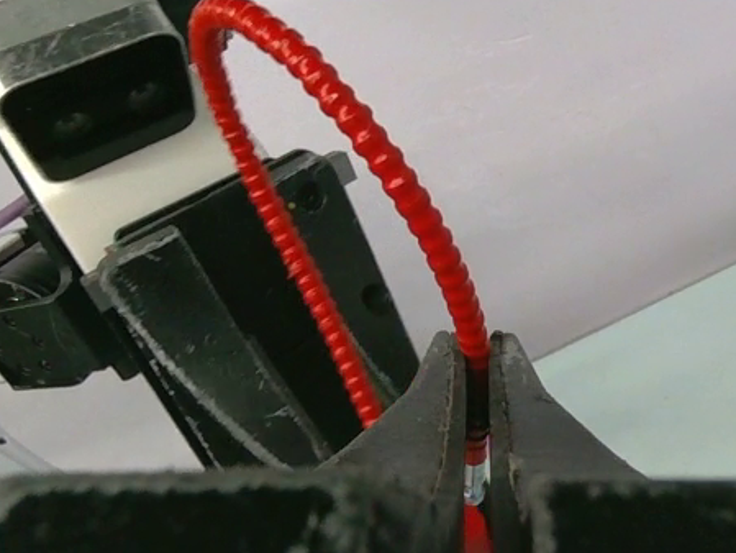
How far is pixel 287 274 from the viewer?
0.191 m

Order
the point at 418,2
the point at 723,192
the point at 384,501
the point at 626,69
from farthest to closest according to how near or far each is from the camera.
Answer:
the point at 723,192, the point at 626,69, the point at 418,2, the point at 384,501

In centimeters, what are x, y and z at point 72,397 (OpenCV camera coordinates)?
(-29.6, 12.3, 77.6)

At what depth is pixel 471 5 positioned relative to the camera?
67.9 centimetres

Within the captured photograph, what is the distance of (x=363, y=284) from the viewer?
7.62 inches

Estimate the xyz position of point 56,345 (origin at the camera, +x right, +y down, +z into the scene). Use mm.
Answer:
(-122, 27, 304)

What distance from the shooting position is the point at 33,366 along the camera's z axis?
32.0cm

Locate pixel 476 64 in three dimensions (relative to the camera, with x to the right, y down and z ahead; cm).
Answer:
(11.0, -21.4, 70.4)

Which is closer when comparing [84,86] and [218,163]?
[84,86]

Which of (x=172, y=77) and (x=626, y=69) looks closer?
(x=172, y=77)

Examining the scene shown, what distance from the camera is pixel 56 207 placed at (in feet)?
0.642

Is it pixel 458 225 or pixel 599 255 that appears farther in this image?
pixel 599 255

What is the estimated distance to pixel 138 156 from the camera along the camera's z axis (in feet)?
0.648

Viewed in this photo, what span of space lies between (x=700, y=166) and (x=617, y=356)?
0.868ft

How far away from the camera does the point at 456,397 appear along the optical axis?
10.5cm

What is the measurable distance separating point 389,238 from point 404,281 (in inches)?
2.12

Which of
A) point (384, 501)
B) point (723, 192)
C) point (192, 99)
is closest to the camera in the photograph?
point (384, 501)

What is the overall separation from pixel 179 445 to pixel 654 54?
0.679 metres

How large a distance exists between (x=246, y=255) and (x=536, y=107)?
0.608 m

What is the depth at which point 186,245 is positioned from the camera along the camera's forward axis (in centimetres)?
18.4

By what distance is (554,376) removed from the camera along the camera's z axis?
0.751 meters

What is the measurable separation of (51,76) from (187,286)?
0.055m

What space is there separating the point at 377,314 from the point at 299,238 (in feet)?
0.100
